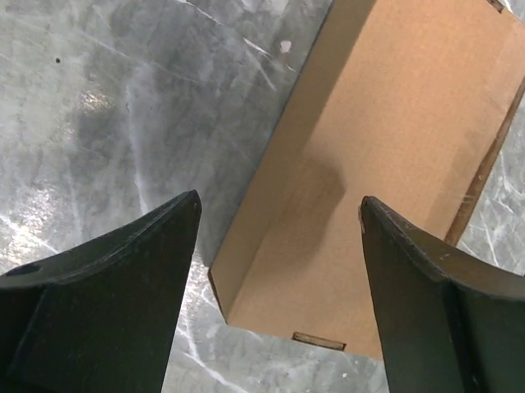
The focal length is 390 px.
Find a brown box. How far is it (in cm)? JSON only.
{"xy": [406, 96], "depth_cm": 16.9}
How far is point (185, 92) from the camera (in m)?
0.185
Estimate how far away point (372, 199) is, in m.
0.139
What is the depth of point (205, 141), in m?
0.193
